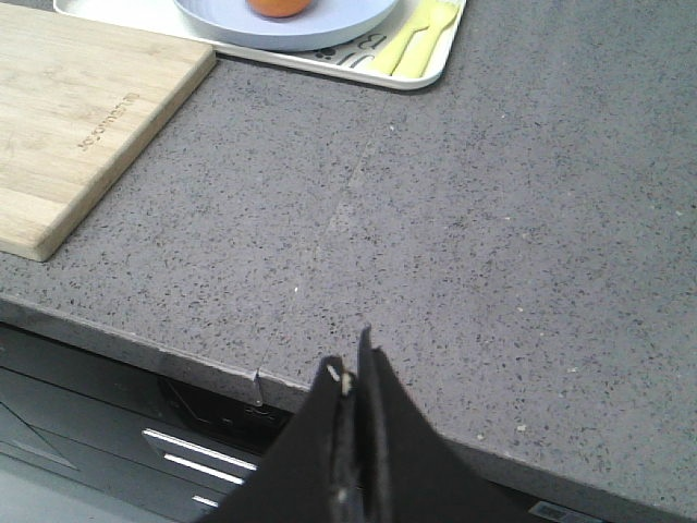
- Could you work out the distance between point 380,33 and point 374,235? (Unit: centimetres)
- 24.6 cm
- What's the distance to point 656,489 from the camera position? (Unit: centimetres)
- 25.7 cm
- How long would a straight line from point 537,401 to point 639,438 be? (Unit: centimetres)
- 5.1 cm
